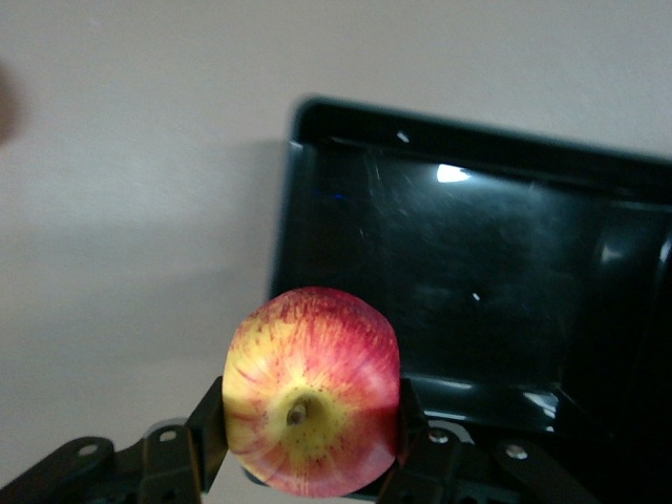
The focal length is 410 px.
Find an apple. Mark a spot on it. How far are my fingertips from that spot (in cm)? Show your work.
Where the fingertips would meet: pixel (313, 410), depth ~ 16.4 cm
Apple: pixel (311, 378), depth ~ 12.7 cm
Forward = object depth - fingertip depth = 12.7 - 16.4 = -3.7 cm
Right of the fingertips ~ 0.2 cm
Down from the fingertips ~ -2.4 cm
Distance = sqrt(forward**2 + right**2 + down**2) = sqrt((-3.7)**2 + 0.2**2 + (-2.4)**2) = 4.4 cm
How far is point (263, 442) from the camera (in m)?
0.13
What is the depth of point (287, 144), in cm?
32.0
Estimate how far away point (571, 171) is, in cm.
28.9
